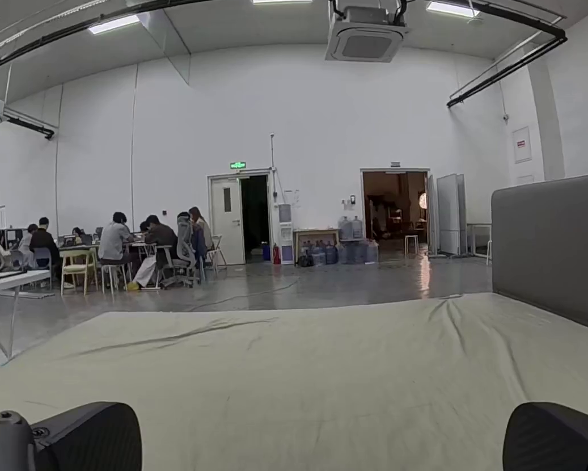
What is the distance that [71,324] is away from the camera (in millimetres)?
2809

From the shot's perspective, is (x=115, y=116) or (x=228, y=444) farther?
(x=115, y=116)

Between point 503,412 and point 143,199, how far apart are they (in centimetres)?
788.9

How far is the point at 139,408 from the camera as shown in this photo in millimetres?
598

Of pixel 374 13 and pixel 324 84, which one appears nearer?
pixel 374 13

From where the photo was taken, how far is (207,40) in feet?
21.628

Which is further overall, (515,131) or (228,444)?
(515,131)

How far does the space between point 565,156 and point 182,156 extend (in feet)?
29.649

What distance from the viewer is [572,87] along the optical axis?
4894mm

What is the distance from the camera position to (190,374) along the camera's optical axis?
781mm

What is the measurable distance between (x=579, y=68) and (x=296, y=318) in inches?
314.02

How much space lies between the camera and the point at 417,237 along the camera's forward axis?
305.65 inches

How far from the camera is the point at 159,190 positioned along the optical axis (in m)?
7.173

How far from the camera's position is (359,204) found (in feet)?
23.663

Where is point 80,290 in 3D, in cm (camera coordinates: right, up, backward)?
(-367.3, -89.7, -474.8)

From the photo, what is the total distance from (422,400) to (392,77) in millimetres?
8073

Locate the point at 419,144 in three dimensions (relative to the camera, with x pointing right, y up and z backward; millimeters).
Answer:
(2974, 2200, -7172)

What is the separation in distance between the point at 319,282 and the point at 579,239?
13.703 feet

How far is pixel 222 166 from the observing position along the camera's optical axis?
23.545ft

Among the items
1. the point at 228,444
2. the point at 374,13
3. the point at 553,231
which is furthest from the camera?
the point at 374,13

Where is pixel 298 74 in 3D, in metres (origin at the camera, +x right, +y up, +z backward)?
(0.058, 3.844, -7.101)

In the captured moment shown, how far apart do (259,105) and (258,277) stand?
4030 millimetres

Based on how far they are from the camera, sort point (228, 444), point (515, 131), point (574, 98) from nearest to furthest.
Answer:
1. point (228, 444)
2. point (574, 98)
3. point (515, 131)
